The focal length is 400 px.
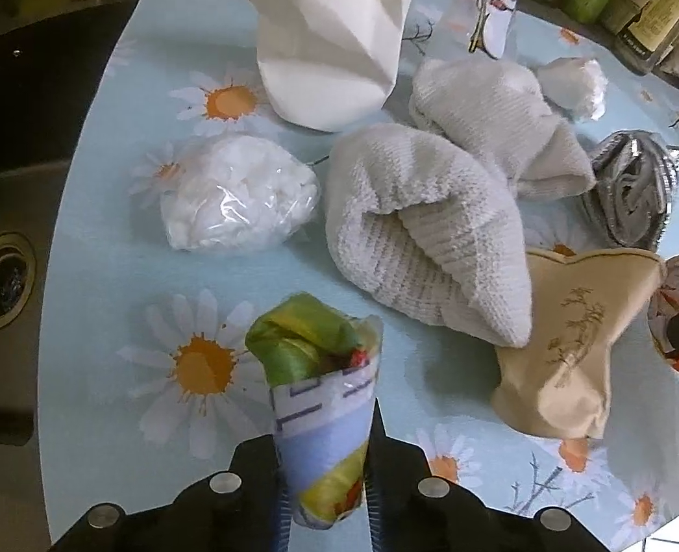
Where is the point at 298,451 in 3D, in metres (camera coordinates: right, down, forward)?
(-0.008, 0.033, 0.071)

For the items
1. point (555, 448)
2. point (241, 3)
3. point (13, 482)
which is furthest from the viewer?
point (241, 3)

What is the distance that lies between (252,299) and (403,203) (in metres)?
0.070

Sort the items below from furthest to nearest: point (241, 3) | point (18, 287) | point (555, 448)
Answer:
point (18, 287)
point (241, 3)
point (555, 448)

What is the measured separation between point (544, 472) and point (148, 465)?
0.171 m

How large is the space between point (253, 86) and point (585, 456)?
0.849 feet

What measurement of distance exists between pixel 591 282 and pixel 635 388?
3.96 inches

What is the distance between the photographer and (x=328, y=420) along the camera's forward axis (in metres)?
0.072

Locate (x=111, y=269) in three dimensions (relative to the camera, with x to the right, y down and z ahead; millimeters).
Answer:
(-97, -4, 151)

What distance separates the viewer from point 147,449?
0.130 meters

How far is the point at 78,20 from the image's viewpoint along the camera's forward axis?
0.722ft

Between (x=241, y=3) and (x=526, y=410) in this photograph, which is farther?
(x=241, y=3)

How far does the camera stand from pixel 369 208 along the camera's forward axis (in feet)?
0.462

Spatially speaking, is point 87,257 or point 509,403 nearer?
point 509,403

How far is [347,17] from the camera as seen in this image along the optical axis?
0.448 ft

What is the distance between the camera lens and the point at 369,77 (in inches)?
6.64

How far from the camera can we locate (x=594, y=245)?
0.663 ft

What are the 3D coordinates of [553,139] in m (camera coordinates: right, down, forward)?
(0.099, -0.065, 0.161)

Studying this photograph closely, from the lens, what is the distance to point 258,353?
0.076 metres

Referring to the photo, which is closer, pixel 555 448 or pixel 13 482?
pixel 13 482

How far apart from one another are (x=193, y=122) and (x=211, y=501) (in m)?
0.176

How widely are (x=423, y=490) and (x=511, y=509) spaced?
108 millimetres

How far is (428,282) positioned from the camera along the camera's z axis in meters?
0.151
